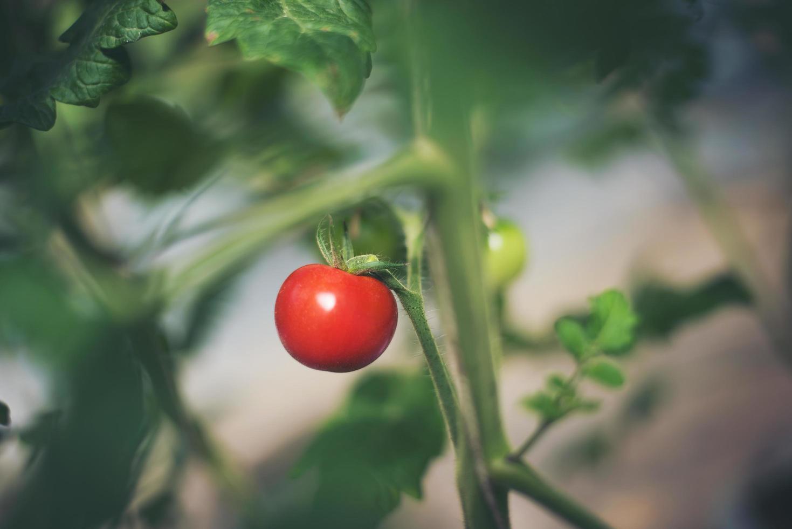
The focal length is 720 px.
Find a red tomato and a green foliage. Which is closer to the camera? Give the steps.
Red tomato: at (333, 318), depth ≈ 16.6 cm
Green foliage: at (586, 357), depth ≈ 19.4 cm
Compare the depths: 16.6 < 19.4
Closer: red tomato
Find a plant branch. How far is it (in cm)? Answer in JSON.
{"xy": [300, 211], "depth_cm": 17.5}
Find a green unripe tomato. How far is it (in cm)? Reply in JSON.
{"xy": [505, 253], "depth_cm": 23.8}
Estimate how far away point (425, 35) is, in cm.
16.9
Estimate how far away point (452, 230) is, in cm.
17.8
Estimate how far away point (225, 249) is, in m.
0.174
